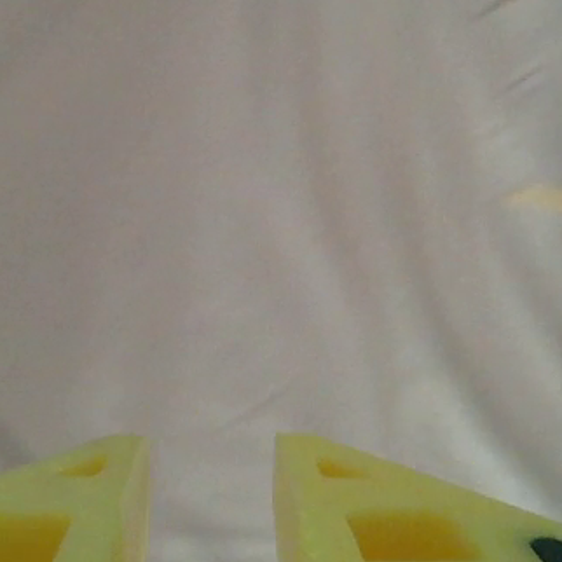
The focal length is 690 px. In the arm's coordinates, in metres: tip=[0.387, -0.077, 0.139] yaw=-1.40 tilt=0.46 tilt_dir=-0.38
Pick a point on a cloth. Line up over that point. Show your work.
Cloth: at (166, 95)
Spot straight below the gripper: (111, 305)
Offset right in the image ≈ 0.017 m
Offset up in the image ≈ 0.064 m
Image right, in the arm's axes = (cos(yaw), sin(yaw)) = (cos(-1.40), sin(-1.40)) = (0.170, -0.985)
Image up, in the arm's axes = (-sin(yaw), cos(yaw)) = (0.985, 0.170)
Move = offset right × image right + offset up × image up = 0.017 × (0.170, -0.985) + 0.064 × (0.985, 0.170) = (0.066, -0.006) m
Goal = tip + move = (0.387, -0.077) + (0.066, -0.006) = (0.453, -0.083) m
Distance to move = √(0.066² + (-0.006)²) = 0.066 m
Lined up before the move (within 0.02 m)? 0.066 ≥ 0.02, so no
